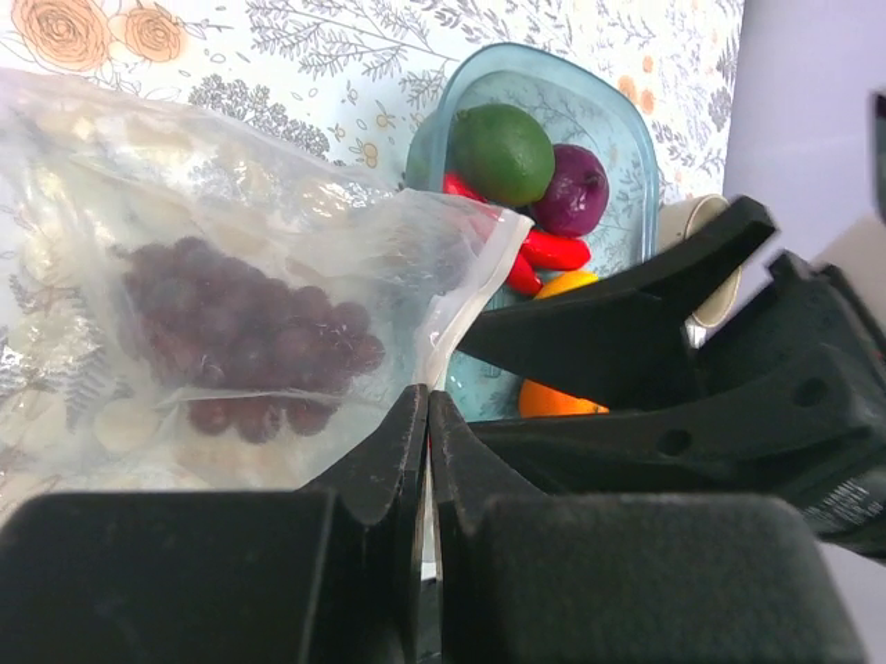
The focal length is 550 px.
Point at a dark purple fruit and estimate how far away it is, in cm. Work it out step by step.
Location: (211, 414)
Opposite edges: (188, 417), (230, 417)
Span in the image = 230 - 188 = 42 px
Actual span: about 2.2 cm
Depth = focal length * actual span / span in the image = 550 * 2.2 / 42 = 28.8 cm
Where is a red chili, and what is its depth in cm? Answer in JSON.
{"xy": [548, 252], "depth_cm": 44.7}
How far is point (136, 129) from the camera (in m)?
0.273
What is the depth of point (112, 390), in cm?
27.8
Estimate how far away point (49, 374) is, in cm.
26.4
